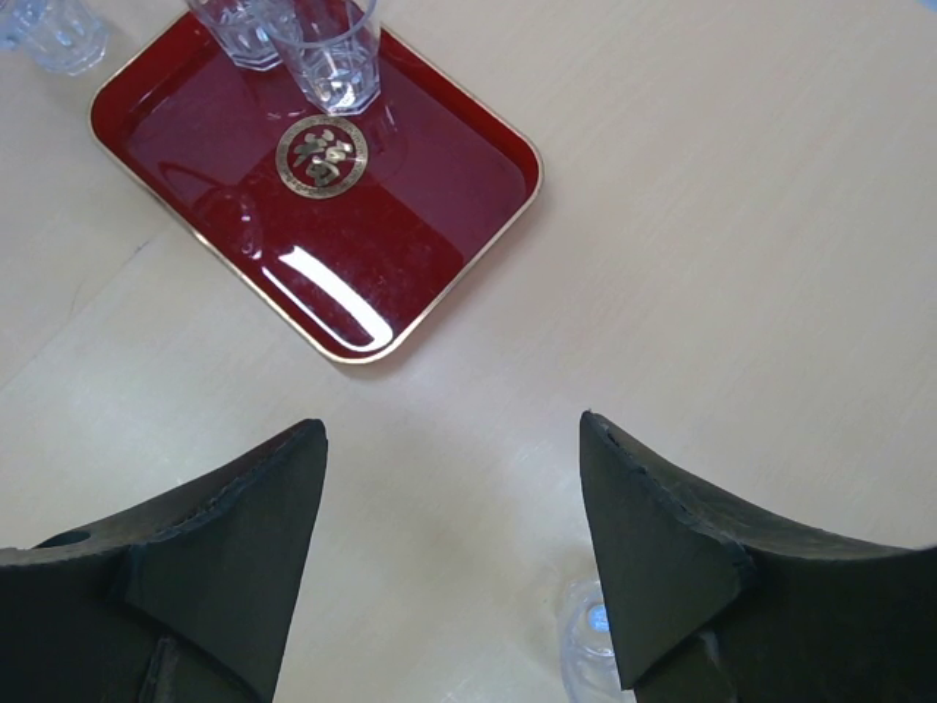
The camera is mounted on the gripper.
[INFO] closer_to_gripper the dark red tray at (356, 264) or the gold emblem: the dark red tray
